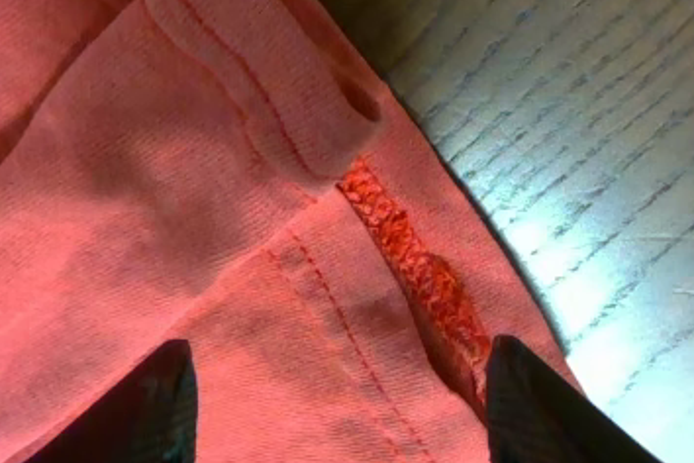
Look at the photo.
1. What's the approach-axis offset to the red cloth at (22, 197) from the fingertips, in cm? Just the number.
3
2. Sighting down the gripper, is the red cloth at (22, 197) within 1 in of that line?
No.
